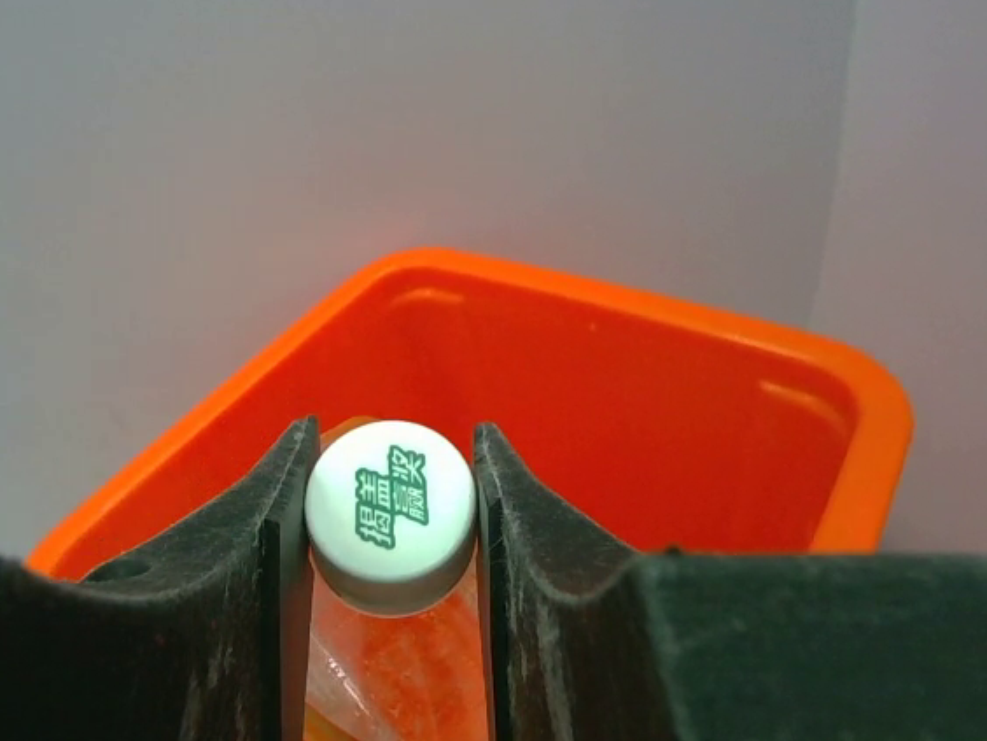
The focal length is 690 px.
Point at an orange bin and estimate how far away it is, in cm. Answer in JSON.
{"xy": [700, 428], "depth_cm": 35.7}
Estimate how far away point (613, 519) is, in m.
0.442
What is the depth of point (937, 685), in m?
0.030
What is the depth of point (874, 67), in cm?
42.5
